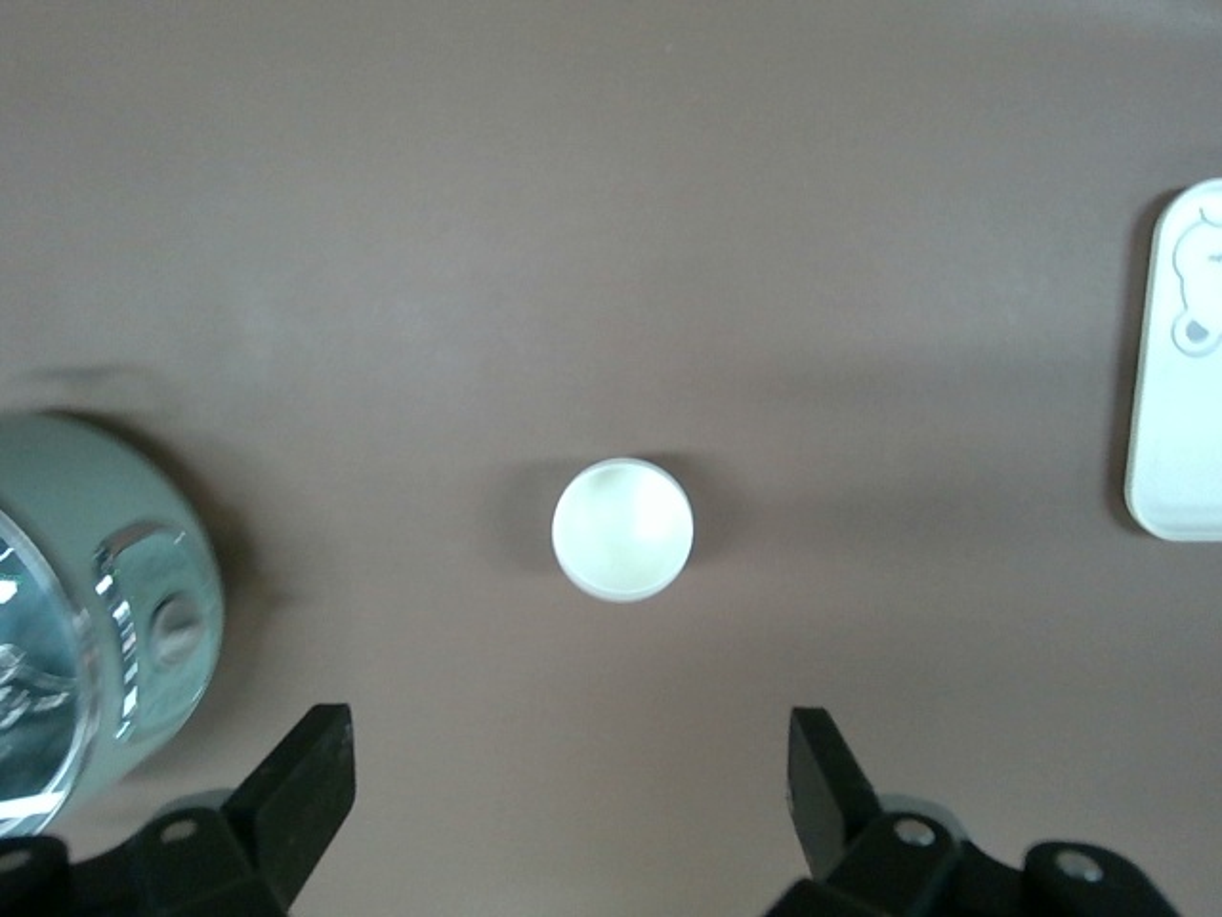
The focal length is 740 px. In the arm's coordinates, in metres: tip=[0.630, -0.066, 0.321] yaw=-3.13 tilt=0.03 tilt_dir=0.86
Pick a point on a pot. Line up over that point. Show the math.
Pot: at (144, 621)
Where the gripper would land: (613, 504)
Gap right in the picture ≈ -0.253 m
Gap up in the picture ≈ -0.042 m
Picture right, in the arm's axes = (cos(yaw), sin(yaw)) = (cos(-3.13), sin(-3.13)) = (-1.000, -0.012)
Picture up, in the arm's axes = (-sin(yaw), cos(yaw)) = (0.012, -1.000)
Move = gap right × picture right + gap up × picture up = -0.253 × (-1.000, -0.012) + (-0.042) × (0.012, -1.000) = (0.252, 0.045) m
New position = tip + move = (0.630, -0.066) + (0.252, 0.045) = (0.882, -0.021) m
Length of the move = √(0.252² + 0.045²) = 0.256 m
Lined up already (within 0.02 m)? 0.256 ≥ 0.02, so no
